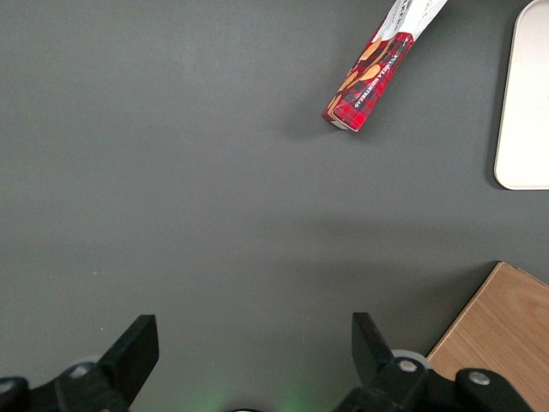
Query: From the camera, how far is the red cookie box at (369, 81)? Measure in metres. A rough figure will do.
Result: 0.39 m
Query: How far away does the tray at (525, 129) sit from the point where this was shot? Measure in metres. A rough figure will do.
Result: 0.49 m
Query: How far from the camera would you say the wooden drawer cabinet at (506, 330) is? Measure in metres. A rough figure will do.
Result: 0.47 m
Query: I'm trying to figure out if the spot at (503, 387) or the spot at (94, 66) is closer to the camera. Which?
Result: The spot at (503, 387)
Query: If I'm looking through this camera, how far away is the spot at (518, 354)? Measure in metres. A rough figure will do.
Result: 0.44 m
